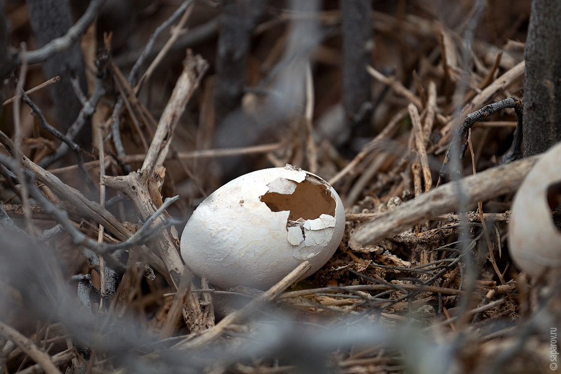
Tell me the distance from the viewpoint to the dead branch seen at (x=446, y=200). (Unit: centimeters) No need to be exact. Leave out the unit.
22
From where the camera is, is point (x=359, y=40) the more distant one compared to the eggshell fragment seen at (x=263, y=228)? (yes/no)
Yes.
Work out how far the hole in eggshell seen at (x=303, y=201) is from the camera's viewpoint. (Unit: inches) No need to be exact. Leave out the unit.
12
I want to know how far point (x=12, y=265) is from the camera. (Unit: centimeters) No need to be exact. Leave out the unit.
27
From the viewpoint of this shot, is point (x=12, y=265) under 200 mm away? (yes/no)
No.
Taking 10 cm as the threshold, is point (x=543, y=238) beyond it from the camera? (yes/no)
Yes.
